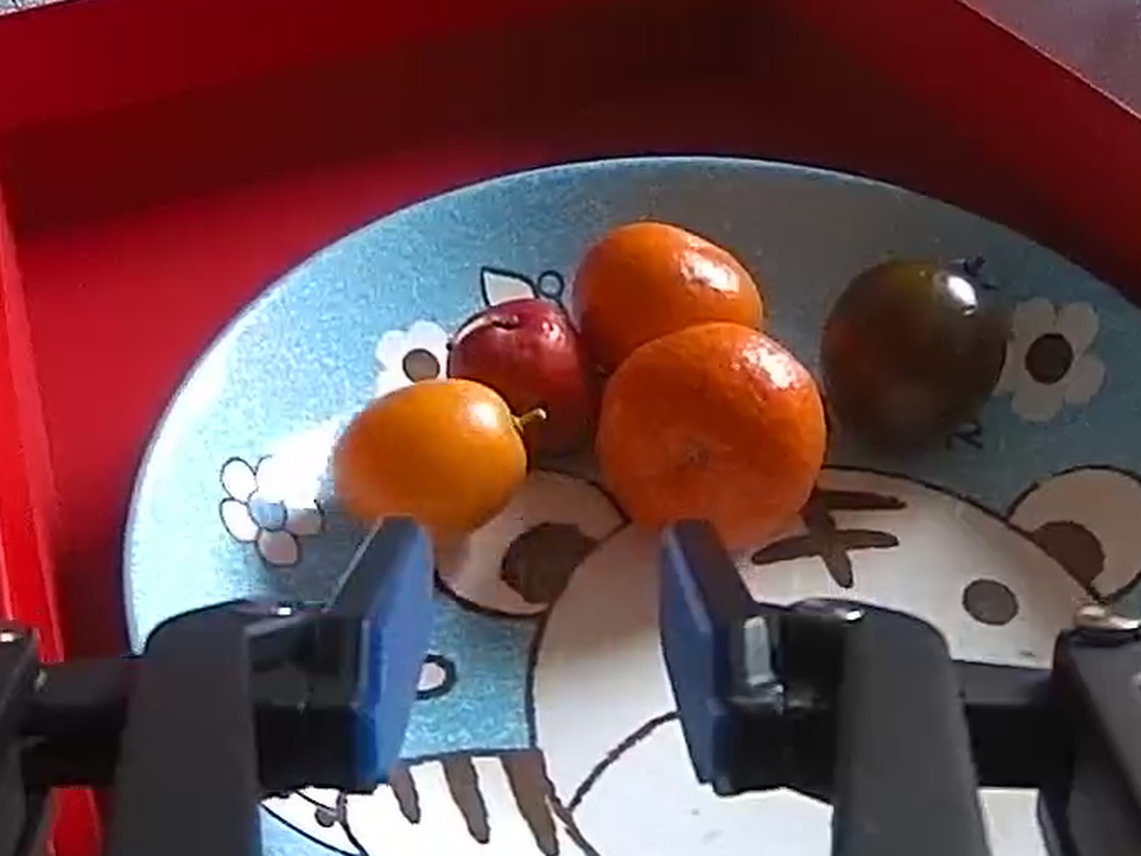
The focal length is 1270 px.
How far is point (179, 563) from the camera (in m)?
0.199
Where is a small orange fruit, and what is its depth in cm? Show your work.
Pixel: (426, 456)
Edges: (333, 460), (527, 460)
Apparent span = 527 - 333 = 194 px
Real span: about 3.4 cm
Depth = focal length * real span / apparent span = 1270 * 3.4 / 194 = 22.3 cm
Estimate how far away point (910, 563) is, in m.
0.227
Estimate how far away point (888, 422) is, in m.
0.242
